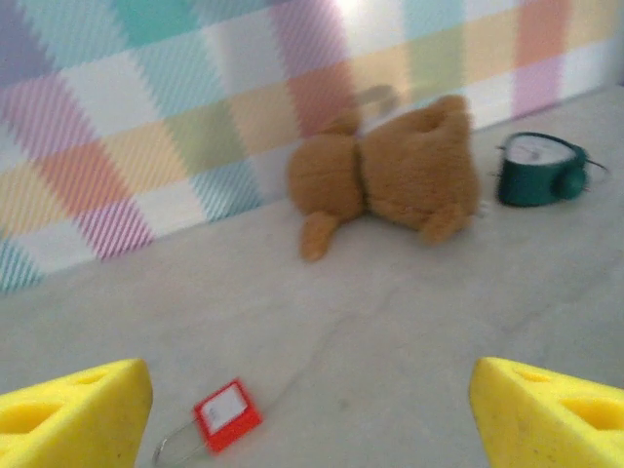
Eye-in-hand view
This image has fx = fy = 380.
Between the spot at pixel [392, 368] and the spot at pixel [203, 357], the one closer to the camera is the spot at pixel [392, 368].
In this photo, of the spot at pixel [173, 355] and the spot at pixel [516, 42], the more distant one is the spot at pixel [516, 42].
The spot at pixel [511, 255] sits 39.3 centimeters from the camera.
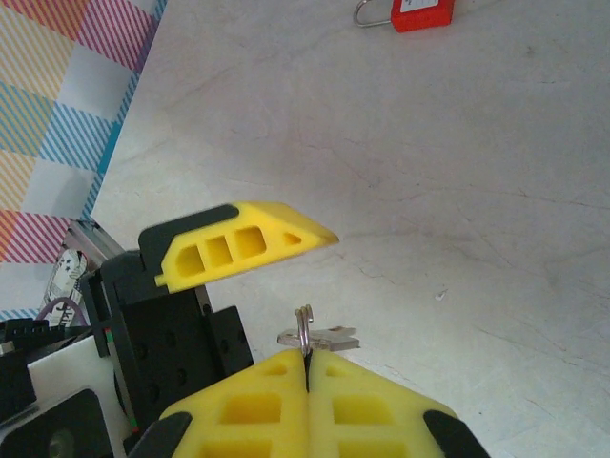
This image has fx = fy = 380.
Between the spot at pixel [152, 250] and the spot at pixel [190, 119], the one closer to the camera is the spot at pixel [152, 250].
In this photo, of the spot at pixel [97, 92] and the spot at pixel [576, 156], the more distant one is the spot at pixel [97, 92].
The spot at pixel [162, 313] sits 15.5 centimeters from the camera.
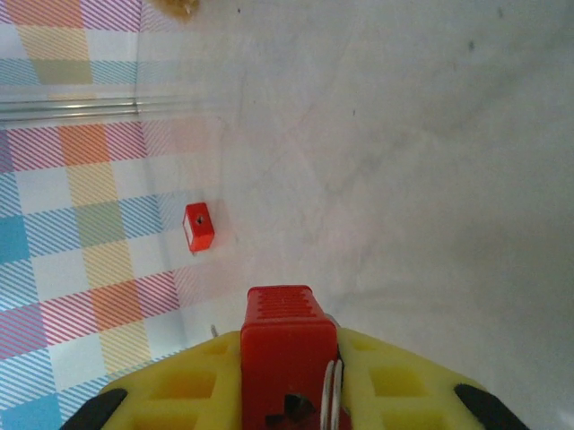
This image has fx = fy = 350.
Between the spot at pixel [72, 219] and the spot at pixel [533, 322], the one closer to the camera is the spot at pixel [533, 322].
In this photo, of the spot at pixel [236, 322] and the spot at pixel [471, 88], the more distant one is the spot at pixel [236, 322].
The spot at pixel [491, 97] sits 8.8 centimeters from the camera.
